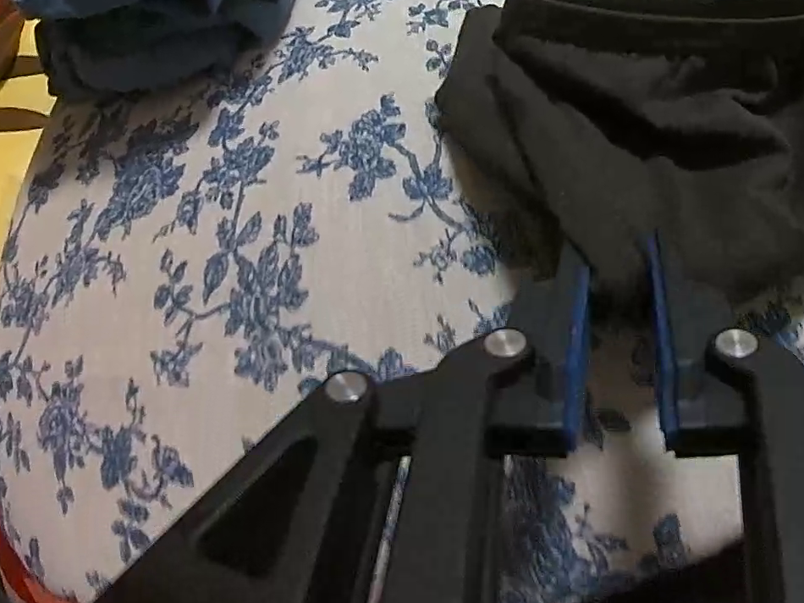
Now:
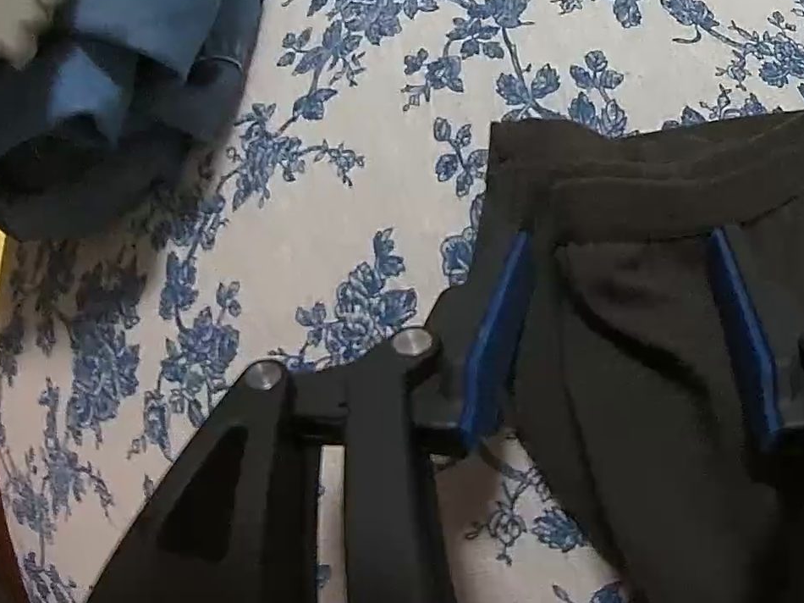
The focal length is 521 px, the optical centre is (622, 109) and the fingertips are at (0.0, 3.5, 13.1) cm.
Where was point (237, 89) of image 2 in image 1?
[286, 15]
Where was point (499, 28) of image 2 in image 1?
out of view
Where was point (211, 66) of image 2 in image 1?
out of view
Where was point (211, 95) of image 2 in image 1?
[273, 10]
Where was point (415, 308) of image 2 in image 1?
[404, 133]
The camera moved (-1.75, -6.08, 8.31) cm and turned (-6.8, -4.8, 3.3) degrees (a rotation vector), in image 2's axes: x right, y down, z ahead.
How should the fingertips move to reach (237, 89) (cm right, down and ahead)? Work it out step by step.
Match in image 1: (286, 15)
Lens distortion: too large to triangulate
Depth by eye ≈ 15.7 cm
Right of the camera ≈ -14.6 cm
Down from the camera ≈ -0.8 cm
Offset = (right, down, depth) - fingertips = (-14.6, -0.8, 15.7) - (0.0, 3.5, 13.1) = (-14.6, -4.3, 2.6) cm
Between the fingers? no
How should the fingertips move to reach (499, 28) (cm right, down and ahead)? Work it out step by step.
Match in image 1: out of view, so can't triangulate
Depth by eye ≈ 19.0 cm
Right of the camera = (x - centre x) × depth / focal length = (499 - 622) × 19.0 / 521 = -4.5 cm
Down from the camera = (y - centre y) × depth / focal length = (28 - 109) × 19.0 / 521 = -3.0 cm
Offset = (right, down, depth) - fingertips = (-4.5, -3.0, 19.0) - (0.0, 3.5, 13.1) = (-4.5, -6.5, 5.9) cm
Between the fingers? no
